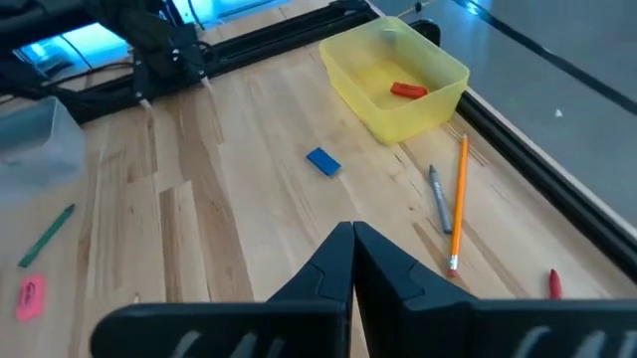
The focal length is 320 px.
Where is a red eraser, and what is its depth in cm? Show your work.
Position in the image: (30, 308)
Opposite edges: (28, 319), (34, 275)
Size in pixels = √((34 - 28)² + (319 - 275)²) = 44 px
Physical size ≈ 5.2 cm
Depth = focal length × physical size / size in pixels = 320 × 5.2 / 44 = 37.8 cm
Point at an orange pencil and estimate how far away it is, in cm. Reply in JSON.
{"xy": [456, 237], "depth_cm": 32.6}
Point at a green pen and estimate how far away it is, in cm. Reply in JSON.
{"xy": [32, 254], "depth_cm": 39.1}
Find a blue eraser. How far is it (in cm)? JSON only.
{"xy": [319, 157], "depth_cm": 41.6}
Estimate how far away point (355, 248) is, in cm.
8.6
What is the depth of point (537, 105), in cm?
160.0
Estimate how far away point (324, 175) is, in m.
0.41
